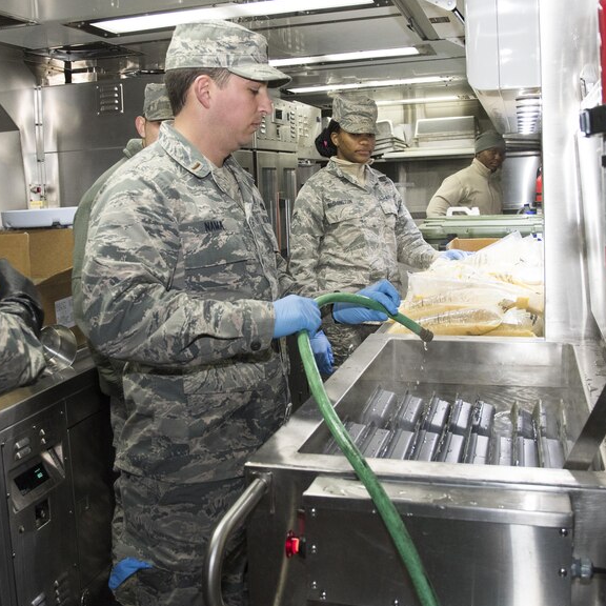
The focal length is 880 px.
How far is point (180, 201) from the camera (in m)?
1.785
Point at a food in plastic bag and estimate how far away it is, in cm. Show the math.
Position in the image: (481, 291)
Edge pixels: (400, 310), (542, 278)
Span in the image = √((542 − 400)² + (310 − 278)²) = 146 px
Real span ≈ 37.6 cm
Depth = focal length × real span ÷ span in the image = 880 × 37.6 ÷ 146 = 226.6 cm
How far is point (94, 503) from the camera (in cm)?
242.5
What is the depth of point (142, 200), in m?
1.716
